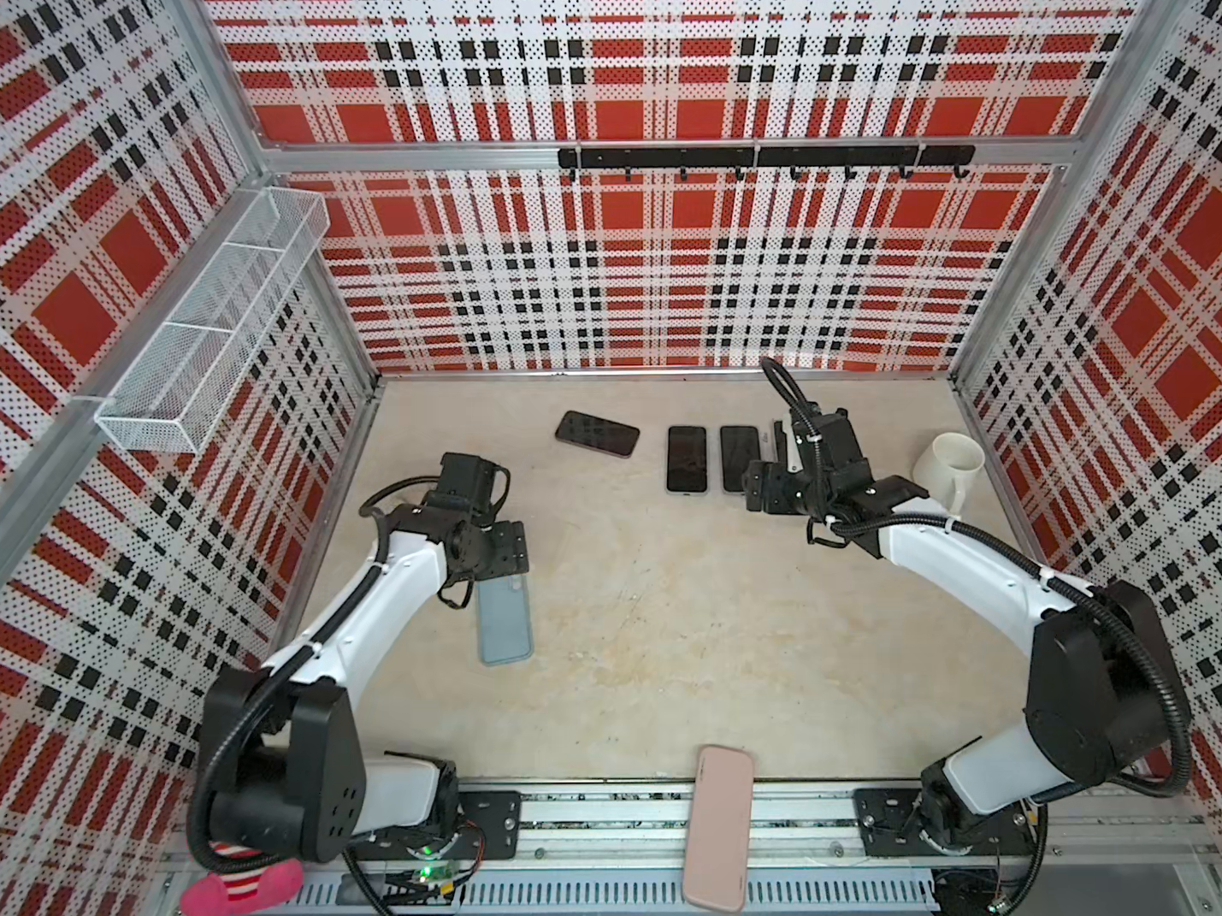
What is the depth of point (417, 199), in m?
0.99
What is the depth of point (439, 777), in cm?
65.4
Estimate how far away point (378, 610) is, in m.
0.51
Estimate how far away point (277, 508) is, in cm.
98.3
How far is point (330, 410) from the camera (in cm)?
115.0
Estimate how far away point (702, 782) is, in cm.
75.7
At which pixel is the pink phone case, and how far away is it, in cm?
(723, 792), 75.9 cm
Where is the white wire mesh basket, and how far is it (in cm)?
(197, 359), 72.8 cm
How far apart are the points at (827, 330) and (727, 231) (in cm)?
30.9
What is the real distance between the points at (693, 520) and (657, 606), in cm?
16.4
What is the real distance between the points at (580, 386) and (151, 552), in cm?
72.6
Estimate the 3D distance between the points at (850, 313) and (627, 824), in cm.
92.5
